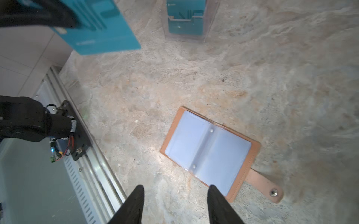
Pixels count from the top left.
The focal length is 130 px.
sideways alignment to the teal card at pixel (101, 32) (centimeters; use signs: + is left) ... +5.9
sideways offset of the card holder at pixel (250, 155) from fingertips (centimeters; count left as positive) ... -13.3
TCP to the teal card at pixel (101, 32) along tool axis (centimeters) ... 6.6
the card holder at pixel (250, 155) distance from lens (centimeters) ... 21.2
